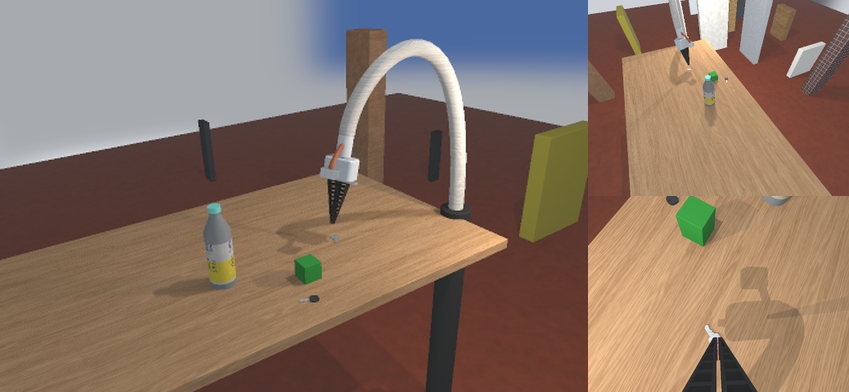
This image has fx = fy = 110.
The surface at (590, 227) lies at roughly 40.5 inches from the camera.
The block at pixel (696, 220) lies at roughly 6.8 inches from the camera.
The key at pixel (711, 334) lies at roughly 7.5 inches from the camera.
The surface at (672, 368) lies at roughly 7.0 inches from the camera.
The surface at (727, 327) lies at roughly 7.7 inches from the camera.
